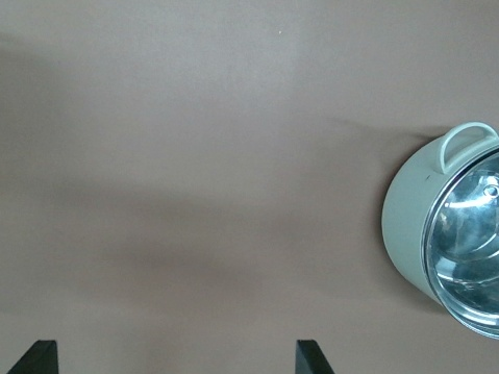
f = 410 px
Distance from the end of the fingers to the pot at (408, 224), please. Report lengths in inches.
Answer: 17.1 in from the fingertips.
